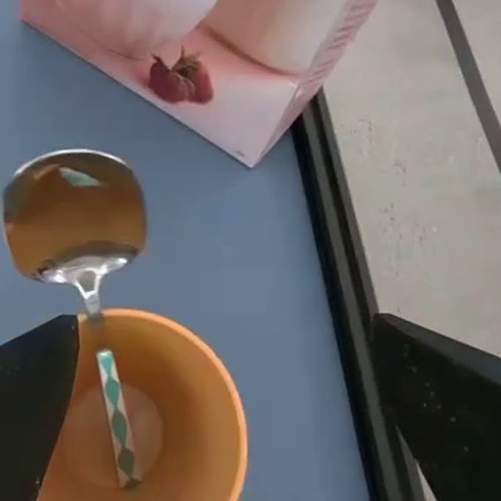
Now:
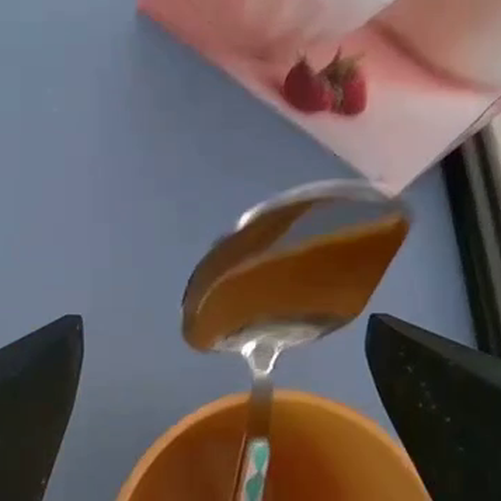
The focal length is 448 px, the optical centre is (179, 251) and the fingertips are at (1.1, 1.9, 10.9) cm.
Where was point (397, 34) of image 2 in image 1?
[219, 34]
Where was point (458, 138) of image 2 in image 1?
[283, 115]
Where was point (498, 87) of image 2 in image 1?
[299, 73]
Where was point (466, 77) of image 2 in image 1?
[275, 67]
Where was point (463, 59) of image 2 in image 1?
[268, 52]
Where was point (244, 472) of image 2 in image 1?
[100, 376]
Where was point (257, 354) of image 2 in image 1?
[84, 281]
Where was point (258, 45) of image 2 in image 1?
[122, 48]
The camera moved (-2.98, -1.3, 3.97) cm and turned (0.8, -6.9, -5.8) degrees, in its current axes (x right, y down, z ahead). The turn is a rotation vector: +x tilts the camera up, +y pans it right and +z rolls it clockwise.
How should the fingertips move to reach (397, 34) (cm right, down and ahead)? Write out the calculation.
Match in image 1: (219, 34)
Lens distortion: small
With the camera's turn undone = (219, 34) rotated by (-0.8, 6.9, 5.8) degrees = (296, 45)
Disparity in x = 296 − 397 = -101 px
Pixels from centre = 296 − 179 = 117 px
Depth = (focal length × move right − pixels from centre × move ahead) / disparity = (448 × (-2.98) − 117 × 3.97) / (-101) = (-1335.04 − 464.49) / (-101) = -1799.53 / (-101) = 17.8 cm
Right of the camera ≈ 8.8 cm
Down from the camera ≈ -8.7 cm
Offset = (right, down, depth) − fingertips = (8.8, -8.7, 17.8) − (1.1, 1.9, 10.9) = (7.7, -10.6, 6.9) cm
Between the fingers? no
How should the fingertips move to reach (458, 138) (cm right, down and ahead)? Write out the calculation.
Match in image 1: (283, 115)
Lens distortion: small
With the camera's turn undone = (283, 115) rotated by (-0.8, 6.9, 5.8) degrees = (355, 131)
Disparity in x = 355 − 458 = -103 px
Pixels from centre = 355 − 179 = 176 px
Depth = (focal length × move right − pixels from centre × move ahead) / disparity = (448 × (-2.98) − 176 × 3.97) / (-103) = (-1335.04 − 698.72) / (-103) = -2033.76 / (-103) = 19.7 cm
Right of the camera ≈ 12.4 cm
Down from the camera ≈ -5.1 cm
Offset = (right, down, depth) − fingertips = (12.4, -5.1, 19.7) − (1.1, 1.9, 10.9) = (11.3, -7.0, 8.8) cm
Between the fingers? no
